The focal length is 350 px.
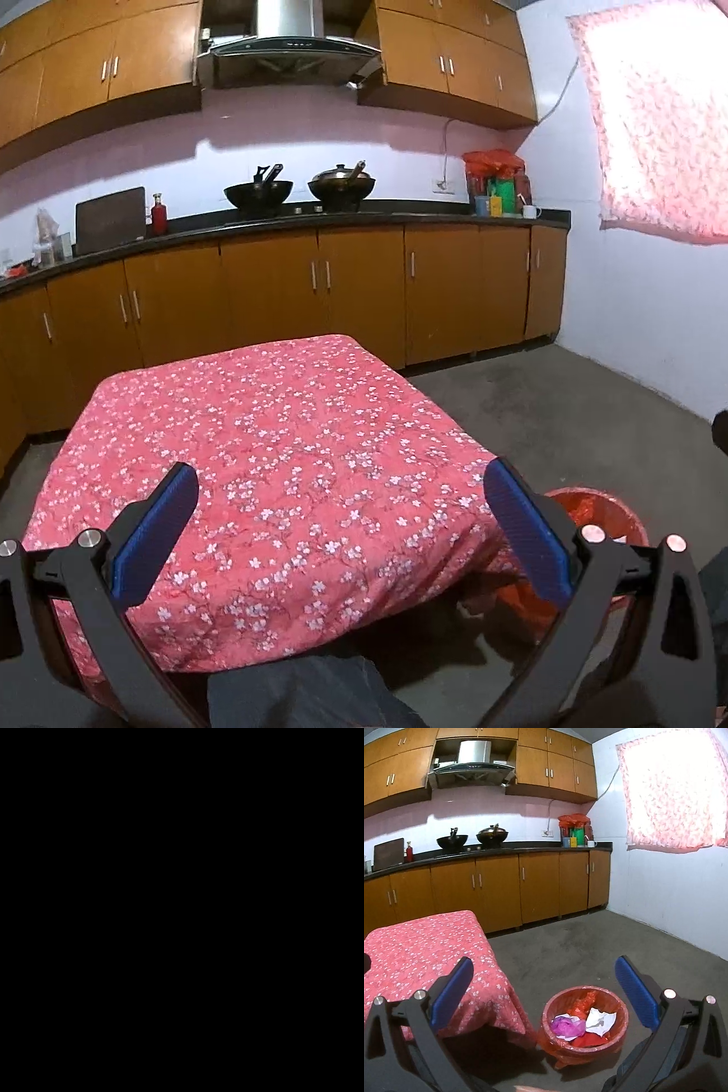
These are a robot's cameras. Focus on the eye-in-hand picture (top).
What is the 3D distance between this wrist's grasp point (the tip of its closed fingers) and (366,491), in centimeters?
20.6

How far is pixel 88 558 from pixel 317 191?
1.633 m

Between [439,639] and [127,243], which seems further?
[127,243]

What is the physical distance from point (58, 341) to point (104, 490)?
1168 millimetres

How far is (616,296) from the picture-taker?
4.949 ft

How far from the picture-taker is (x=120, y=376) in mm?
556

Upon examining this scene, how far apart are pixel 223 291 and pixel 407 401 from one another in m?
0.969

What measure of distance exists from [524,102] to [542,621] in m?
2.450

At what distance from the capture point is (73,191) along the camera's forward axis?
1155 mm

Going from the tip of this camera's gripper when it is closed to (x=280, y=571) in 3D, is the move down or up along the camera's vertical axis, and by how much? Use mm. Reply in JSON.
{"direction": "down", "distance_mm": 128}

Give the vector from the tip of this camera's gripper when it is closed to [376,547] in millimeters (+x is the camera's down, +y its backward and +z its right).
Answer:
(115, -124, 21)

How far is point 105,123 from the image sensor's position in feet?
3.326

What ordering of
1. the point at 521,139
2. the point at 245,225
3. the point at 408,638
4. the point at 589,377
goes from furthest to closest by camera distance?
1. the point at 521,139
2. the point at 589,377
3. the point at 245,225
4. the point at 408,638

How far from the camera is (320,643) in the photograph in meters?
0.213

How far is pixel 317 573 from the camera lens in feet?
0.761

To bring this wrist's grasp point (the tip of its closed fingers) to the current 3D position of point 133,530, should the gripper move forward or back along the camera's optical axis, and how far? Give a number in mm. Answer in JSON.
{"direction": "back", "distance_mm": 61}

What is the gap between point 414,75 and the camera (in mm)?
1277

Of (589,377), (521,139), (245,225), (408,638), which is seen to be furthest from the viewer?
(521,139)

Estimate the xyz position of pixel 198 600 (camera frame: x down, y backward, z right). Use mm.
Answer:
(182, -196, -123)

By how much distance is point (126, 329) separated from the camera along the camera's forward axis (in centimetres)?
107.7

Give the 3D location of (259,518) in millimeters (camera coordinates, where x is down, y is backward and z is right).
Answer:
(140, -282, -93)

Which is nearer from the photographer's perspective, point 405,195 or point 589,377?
point 589,377

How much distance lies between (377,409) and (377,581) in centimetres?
24.8

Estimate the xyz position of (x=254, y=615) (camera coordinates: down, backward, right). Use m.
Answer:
(0.195, -0.204, -0.080)

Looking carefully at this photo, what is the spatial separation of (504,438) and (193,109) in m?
2.086

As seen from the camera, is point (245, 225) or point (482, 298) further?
point (482, 298)

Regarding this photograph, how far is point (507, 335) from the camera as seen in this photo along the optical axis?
70.57 inches
